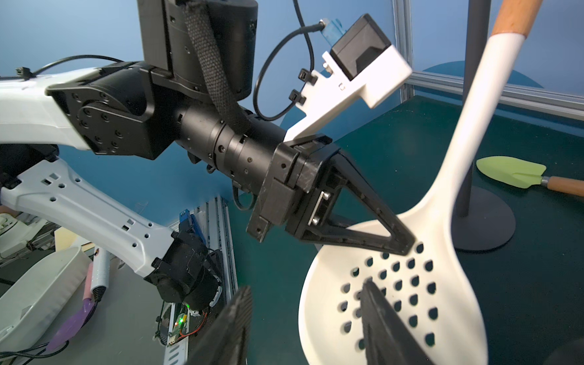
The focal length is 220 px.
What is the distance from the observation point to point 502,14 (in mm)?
121

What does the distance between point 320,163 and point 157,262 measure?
0.323 m

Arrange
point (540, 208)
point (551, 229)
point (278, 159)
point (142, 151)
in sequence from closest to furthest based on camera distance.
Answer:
point (278, 159), point (142, 151), point (551, 229), point (540, 208)

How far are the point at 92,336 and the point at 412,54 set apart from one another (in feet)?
3.539

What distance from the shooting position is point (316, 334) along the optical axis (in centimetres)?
16.2

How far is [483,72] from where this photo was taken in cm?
13.0

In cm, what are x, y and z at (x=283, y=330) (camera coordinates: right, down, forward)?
(-1.3, 22.2, 37.0)

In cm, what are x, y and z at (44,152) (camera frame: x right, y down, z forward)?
(-29.7, -3.4, 27.6)

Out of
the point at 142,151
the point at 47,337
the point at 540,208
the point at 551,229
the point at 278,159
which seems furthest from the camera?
the point at 47,337

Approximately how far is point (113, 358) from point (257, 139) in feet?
1.742

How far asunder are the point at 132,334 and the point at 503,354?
60.9 centimetres

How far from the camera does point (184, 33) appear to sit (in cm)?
14.2

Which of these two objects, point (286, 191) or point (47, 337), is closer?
point (286, 191)

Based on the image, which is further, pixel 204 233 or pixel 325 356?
pixel 204 233

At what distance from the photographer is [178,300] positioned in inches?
15.60

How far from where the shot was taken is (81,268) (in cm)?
64.0

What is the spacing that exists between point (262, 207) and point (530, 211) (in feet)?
1.516

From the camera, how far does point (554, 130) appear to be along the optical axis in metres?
0.447

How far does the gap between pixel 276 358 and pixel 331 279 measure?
247 millimetres

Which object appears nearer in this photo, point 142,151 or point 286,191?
point 286,191

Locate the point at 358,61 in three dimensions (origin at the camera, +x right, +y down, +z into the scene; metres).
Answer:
(0.044, -0.075, 0.142)

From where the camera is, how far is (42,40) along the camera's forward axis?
0.449m

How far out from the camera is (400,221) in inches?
6.43
